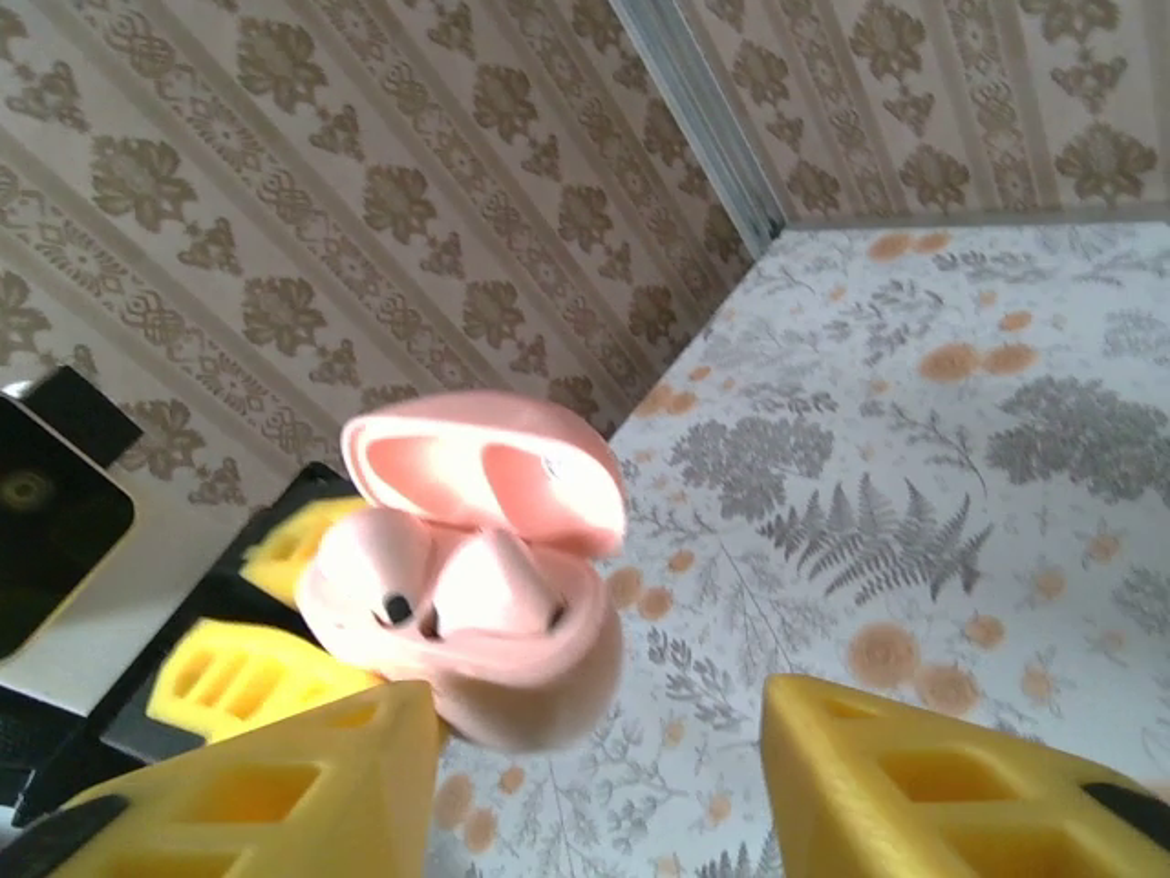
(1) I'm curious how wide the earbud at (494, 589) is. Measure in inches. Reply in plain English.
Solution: Side to side, the width of the earbud at (494, 589) is about 0.6 inches.
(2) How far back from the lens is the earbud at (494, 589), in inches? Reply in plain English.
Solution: The earbud at (494, 589) has a depth from the camera of 3.4 inches.
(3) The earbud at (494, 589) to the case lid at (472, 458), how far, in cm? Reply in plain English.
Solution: The distance from the earbud at (494, 589) to the case lid at (472, 458) is 2.1 centimeters.
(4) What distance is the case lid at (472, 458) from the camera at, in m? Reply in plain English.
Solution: Seen from the camera, the case lid at (472, 458) lies at a depth of 0.101 meters.
